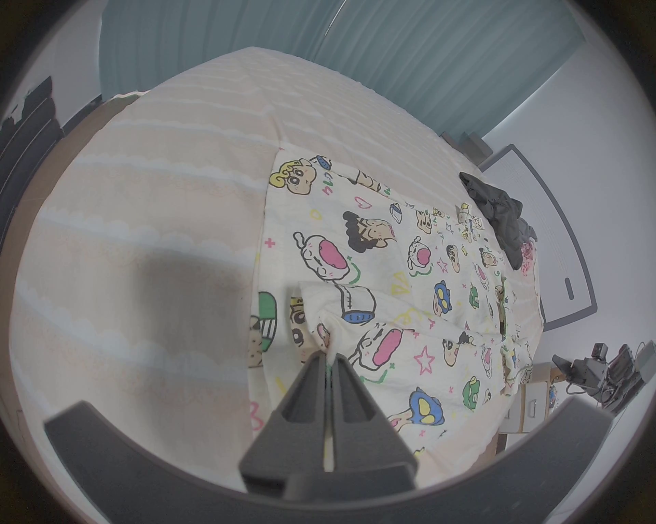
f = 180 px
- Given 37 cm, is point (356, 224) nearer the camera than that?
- yep
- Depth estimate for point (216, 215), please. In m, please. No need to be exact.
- 0.12 m
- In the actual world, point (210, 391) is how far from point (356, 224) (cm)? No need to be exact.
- 18 cm
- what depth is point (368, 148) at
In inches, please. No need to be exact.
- 11 in
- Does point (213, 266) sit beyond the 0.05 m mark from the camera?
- yep
